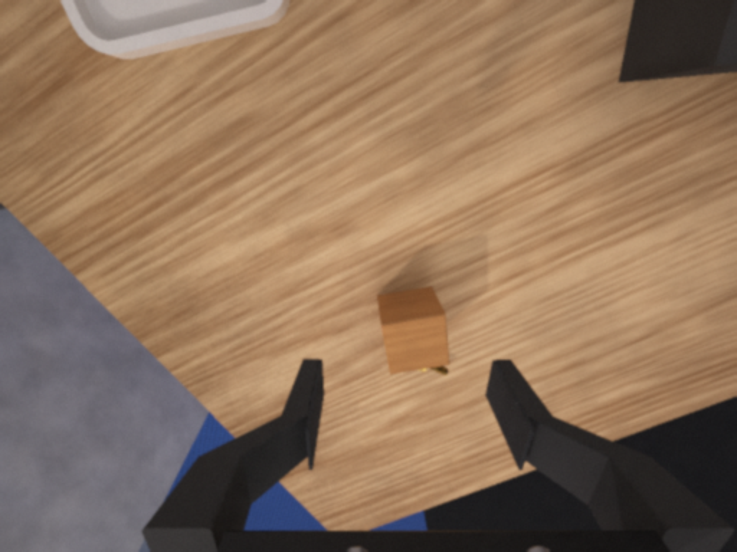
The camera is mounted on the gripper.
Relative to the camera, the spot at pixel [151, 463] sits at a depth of 54.4 centimeters.
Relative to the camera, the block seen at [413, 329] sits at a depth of 19.2 centimeters.
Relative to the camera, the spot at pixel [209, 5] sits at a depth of 15.5 centimeters.
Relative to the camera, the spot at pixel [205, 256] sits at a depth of 20.8 centimeters.
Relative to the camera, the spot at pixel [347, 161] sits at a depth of 18.9 centimeters.
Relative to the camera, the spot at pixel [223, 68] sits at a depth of 16.8 centimeters.
